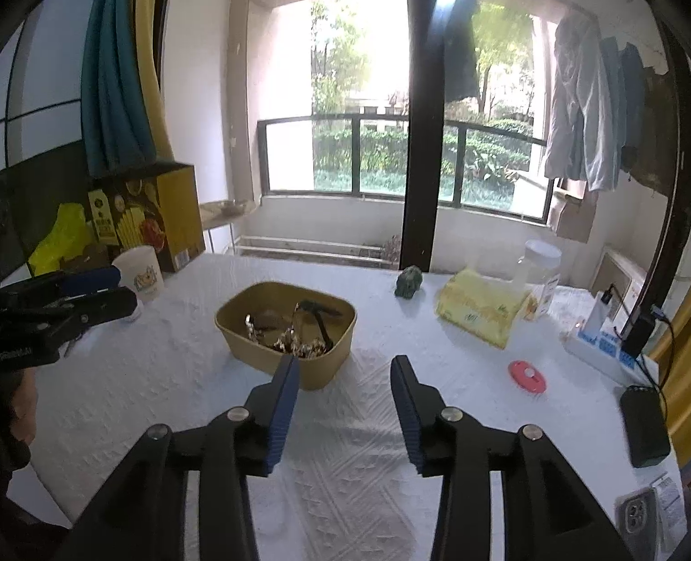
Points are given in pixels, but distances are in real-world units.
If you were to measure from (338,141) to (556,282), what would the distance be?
6.201ft

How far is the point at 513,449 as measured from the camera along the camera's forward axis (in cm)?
6.2

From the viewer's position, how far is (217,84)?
1504mm

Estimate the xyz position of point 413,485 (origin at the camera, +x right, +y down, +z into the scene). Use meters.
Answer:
(0.059, 0.176, 0.187)

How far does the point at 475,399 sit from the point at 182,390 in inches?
13.29

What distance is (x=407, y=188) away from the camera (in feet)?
1.87

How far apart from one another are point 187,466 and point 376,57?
222.2 cm

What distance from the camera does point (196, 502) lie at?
162 millimetres

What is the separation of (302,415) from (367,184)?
1958 millimetres

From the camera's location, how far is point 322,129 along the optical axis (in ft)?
6.12

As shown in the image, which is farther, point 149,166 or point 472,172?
point 472,172

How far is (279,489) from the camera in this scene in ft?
0.61

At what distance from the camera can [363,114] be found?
174.3 centimetres

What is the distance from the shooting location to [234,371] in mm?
308

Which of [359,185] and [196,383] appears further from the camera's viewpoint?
[359,185]

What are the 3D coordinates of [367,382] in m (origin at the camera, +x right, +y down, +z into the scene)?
(0.024, 0.114, 0.298)

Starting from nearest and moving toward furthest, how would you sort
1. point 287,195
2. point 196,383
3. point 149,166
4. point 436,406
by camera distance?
1. point 436,406
2. point 196,383
3. point 149,166
4. point 287,195

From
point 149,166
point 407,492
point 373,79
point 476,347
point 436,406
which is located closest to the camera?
point 436,406

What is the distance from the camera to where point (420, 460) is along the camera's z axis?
2.67 inches

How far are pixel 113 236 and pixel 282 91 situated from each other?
6.120 feet

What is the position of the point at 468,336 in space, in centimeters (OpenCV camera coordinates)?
(17.0, 7.7, 35.3)

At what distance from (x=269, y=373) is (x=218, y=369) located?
2.80 inches
